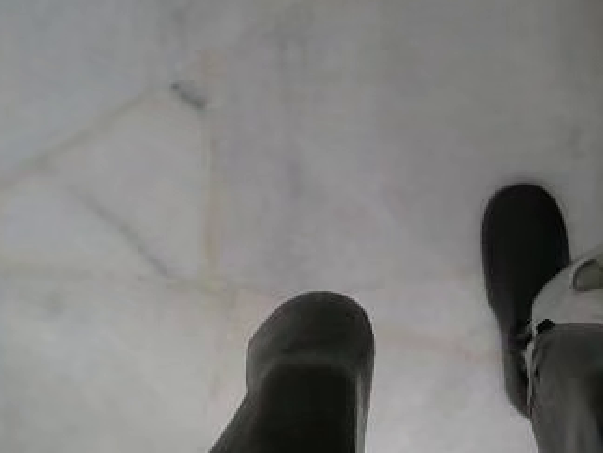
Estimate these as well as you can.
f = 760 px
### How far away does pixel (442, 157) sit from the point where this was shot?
about 25.1 inches

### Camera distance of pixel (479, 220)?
about 25.2 inches

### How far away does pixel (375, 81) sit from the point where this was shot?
about 25.2 inches

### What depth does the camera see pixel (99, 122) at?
about 26.9 inches

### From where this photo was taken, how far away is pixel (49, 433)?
about 28.2 inches

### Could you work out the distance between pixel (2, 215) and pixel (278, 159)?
about 10.0 inches

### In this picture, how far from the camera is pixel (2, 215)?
about 27.8 inches

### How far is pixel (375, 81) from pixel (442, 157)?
about 3.4 inches

